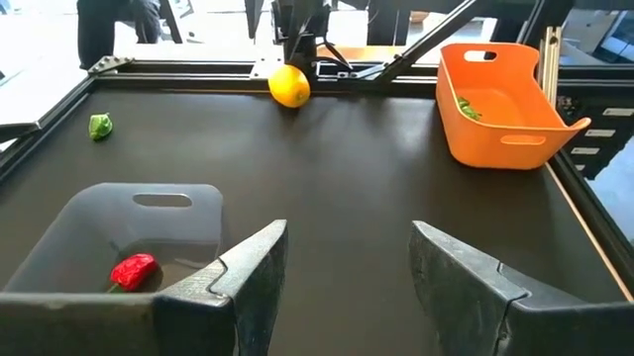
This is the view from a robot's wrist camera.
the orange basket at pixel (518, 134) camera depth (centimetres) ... 35.5
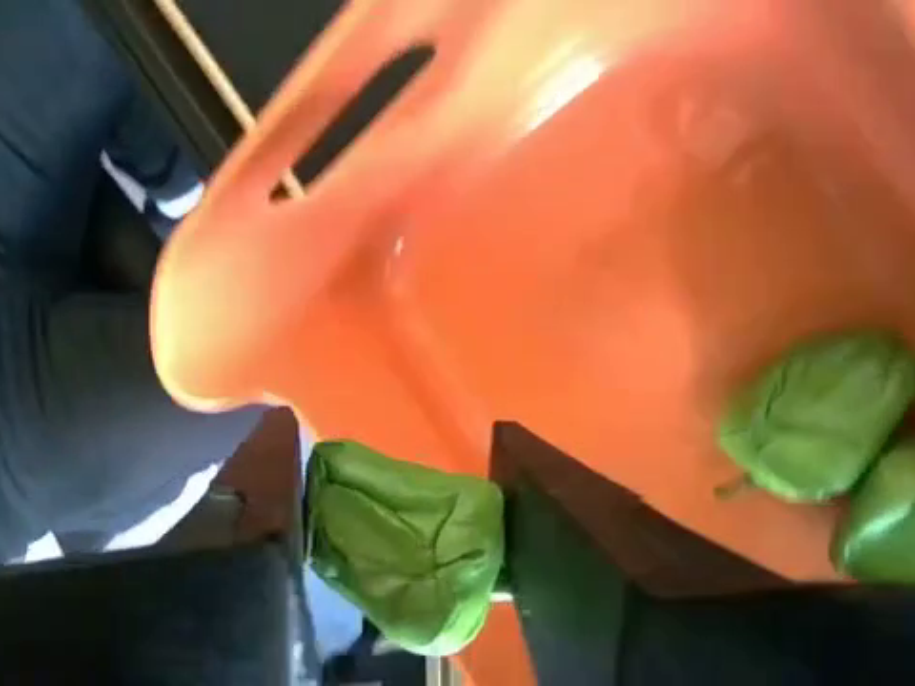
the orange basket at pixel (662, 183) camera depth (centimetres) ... 14.8
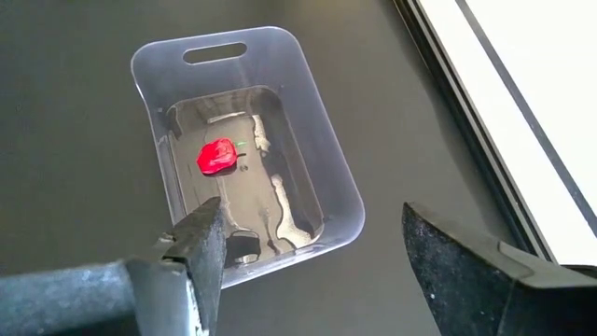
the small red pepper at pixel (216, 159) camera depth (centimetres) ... 28.2
